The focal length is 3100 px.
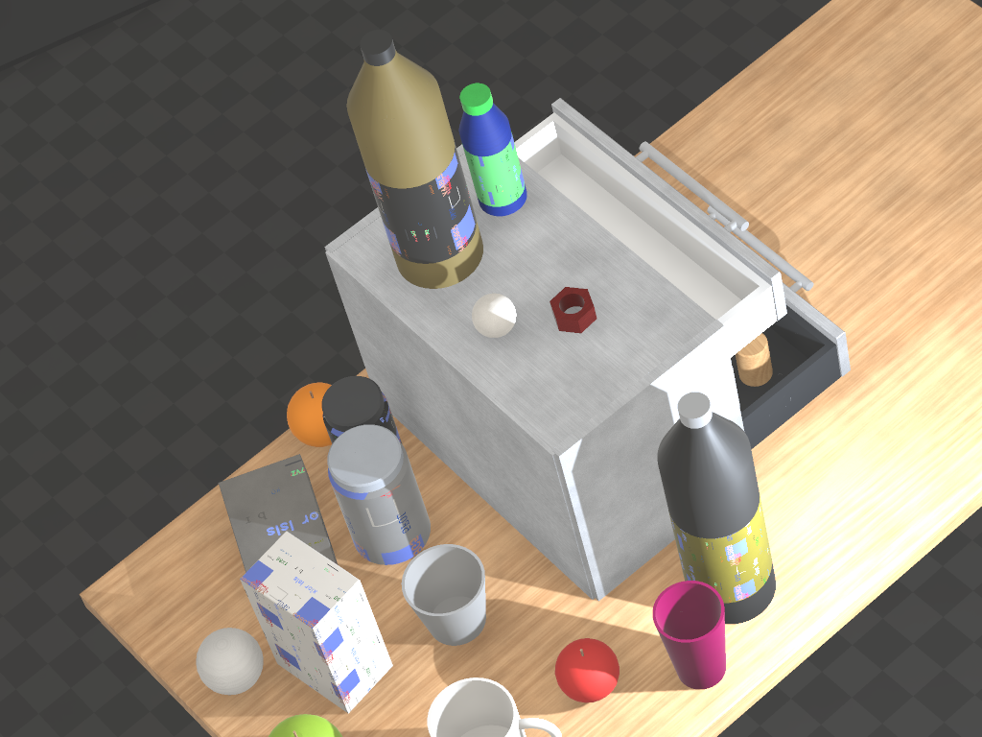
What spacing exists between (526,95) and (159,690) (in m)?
1.095

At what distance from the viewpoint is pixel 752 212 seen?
3.352 metres

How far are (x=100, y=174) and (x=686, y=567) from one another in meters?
1.915

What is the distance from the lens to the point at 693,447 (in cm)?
284.7

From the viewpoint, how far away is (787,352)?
321.6 cm

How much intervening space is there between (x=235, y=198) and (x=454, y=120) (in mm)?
345

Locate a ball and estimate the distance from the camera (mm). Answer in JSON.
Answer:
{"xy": [494, 315], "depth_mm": 2955}

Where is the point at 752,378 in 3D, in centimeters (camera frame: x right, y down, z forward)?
(26.8, 1.0, 318.5)

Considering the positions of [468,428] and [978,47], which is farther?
[978,47]

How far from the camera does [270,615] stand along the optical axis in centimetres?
300.5

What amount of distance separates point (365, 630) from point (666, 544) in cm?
32.4

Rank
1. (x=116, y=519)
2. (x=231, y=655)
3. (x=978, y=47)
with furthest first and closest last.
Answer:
(x=116, y=519) > (x=978, y=47) > (x=231, y=655)

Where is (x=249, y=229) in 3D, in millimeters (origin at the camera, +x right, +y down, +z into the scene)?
(-355, -204, 4567)

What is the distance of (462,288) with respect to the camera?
303.0 cm

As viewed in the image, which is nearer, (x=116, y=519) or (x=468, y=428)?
(x=468, y=428)

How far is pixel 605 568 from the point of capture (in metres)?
3.065

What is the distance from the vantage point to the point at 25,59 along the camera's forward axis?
15.925 ft

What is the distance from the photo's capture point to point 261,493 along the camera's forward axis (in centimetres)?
319.4

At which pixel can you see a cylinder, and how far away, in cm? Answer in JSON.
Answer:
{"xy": [755, 362], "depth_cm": 316.2}
